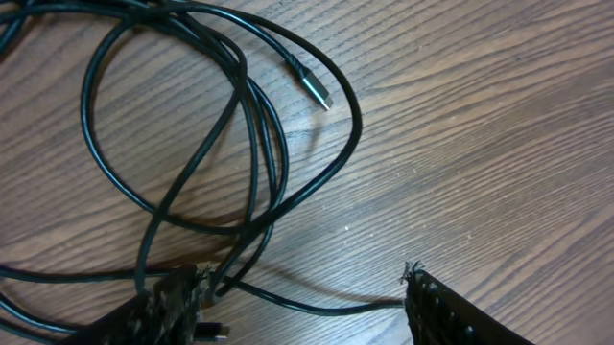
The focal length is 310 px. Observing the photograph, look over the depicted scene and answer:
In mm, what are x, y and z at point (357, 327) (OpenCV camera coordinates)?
(37, 115, 232)

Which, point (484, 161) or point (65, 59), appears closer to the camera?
point (65, 59)

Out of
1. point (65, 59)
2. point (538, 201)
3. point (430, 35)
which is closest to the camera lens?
point (65, 59)

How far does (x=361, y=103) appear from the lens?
21.9 cm

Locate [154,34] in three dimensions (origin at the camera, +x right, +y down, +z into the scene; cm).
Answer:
(-9.7, -8.8, 19.5)

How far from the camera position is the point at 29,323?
0.644 ft

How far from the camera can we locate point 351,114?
0.22 meters

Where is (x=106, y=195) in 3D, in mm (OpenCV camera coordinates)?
(-130, 14, 199)

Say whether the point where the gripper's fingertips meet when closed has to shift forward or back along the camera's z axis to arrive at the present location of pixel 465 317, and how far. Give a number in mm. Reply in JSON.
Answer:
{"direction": "back", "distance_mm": 31}

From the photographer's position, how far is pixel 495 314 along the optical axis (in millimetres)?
249

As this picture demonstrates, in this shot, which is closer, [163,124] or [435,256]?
[163,124]

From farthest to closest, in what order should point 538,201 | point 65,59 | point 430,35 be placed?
point 538,201 > point 430,35 > point 65,59

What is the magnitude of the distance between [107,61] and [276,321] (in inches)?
8.10

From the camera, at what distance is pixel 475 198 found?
23.8cm

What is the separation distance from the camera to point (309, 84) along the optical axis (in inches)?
8.11

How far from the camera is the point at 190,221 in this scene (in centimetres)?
20.8

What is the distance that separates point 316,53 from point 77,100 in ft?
0.50

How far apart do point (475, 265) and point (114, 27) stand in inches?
11.82

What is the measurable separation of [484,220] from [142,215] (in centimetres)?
24.8

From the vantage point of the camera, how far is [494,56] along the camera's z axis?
0.757ft

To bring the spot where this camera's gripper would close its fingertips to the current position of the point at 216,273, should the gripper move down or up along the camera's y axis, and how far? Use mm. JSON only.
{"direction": "down", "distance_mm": 33}

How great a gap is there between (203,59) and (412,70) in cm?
14.3

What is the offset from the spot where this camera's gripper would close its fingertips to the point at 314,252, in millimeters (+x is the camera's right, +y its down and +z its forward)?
(5, 23, 127)

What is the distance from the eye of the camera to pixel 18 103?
18.7 cm

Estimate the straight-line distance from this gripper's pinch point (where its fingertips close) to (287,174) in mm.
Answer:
122

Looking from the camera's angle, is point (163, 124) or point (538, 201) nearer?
point (163, 124)

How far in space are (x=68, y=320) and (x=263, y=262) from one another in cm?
13.1
